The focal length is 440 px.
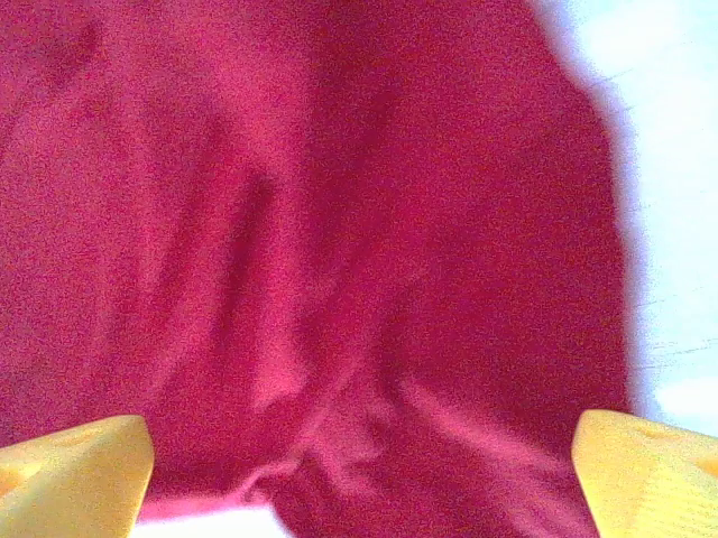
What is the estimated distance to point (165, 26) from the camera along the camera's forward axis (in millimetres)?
197

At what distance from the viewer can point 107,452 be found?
0.262ft

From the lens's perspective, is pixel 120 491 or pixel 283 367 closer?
pixel 120 491

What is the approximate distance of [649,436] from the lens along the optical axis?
80mm

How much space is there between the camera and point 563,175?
15.1 centimetres

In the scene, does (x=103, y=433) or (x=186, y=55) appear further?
(x=186, y=55)

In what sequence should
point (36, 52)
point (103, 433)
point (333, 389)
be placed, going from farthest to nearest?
point (36, 52) → point (333, 389) → point (103, 433)

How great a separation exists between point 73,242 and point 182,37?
0.13m

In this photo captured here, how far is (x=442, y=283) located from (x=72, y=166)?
20.8 cm

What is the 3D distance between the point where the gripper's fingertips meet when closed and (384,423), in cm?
9.9

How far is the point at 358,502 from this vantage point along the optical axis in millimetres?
196

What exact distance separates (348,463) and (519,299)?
4.14 inches

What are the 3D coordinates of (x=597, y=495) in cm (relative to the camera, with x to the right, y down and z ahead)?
(5.1, 4.7, 9.1)

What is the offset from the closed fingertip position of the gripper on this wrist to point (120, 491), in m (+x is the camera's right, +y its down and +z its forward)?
(-0.046, 0.008, -0.009)

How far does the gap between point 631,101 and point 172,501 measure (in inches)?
11.02

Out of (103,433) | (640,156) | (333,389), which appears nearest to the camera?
(103,433)

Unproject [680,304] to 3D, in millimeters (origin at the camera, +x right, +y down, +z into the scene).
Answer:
(108, 11, 144)

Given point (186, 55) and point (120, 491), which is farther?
point (186, 55)

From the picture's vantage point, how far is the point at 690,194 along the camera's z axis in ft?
0.45

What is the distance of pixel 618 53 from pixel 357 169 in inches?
3.74

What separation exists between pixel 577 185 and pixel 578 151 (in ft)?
0.04

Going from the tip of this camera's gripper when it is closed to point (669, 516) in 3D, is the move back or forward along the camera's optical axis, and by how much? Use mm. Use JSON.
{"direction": "back", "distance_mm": 26}

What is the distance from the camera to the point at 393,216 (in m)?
0.17

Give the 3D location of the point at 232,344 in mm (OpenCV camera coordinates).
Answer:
(-59, 36, 213)

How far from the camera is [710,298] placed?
141 millimetres

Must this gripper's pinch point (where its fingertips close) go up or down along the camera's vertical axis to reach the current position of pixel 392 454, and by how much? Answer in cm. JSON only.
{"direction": "down", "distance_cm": 4.4}

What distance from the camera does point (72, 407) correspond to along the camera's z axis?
272 mm
